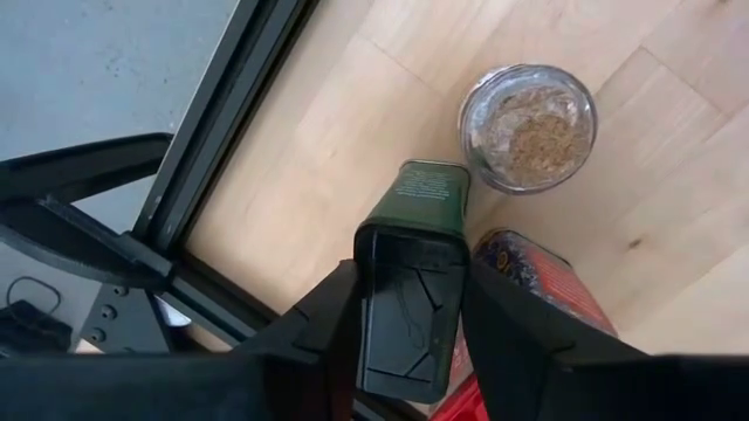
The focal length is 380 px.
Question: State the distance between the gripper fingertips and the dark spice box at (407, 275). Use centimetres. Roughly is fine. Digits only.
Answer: 1

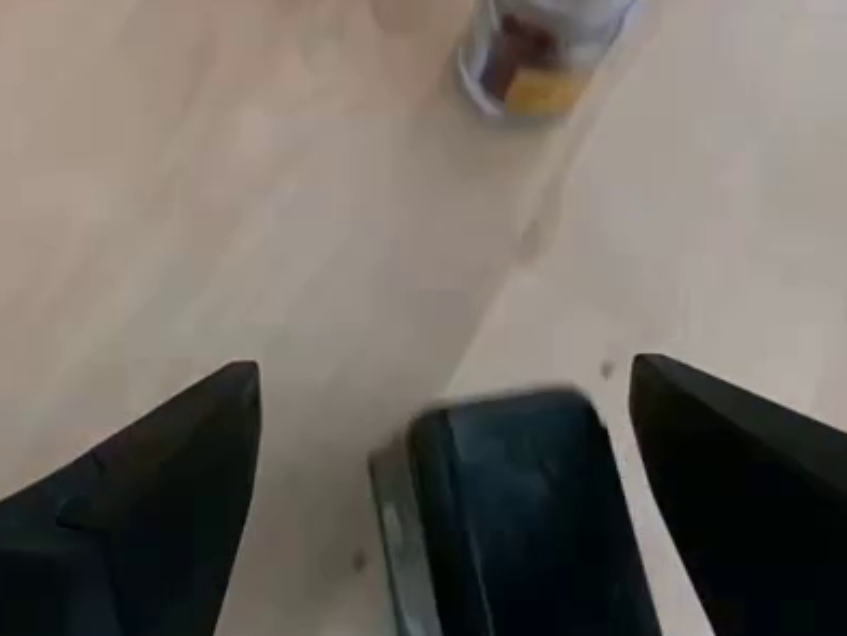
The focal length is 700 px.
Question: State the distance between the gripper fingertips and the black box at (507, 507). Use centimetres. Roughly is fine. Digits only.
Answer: 2

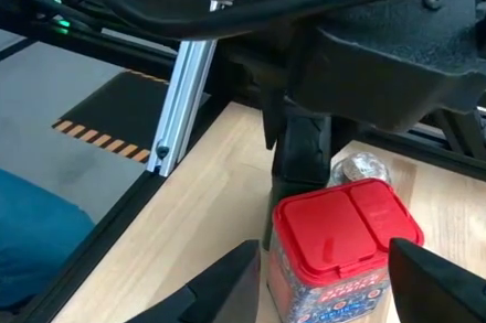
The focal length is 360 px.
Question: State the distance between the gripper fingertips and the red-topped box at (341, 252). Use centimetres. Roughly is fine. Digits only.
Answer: 5

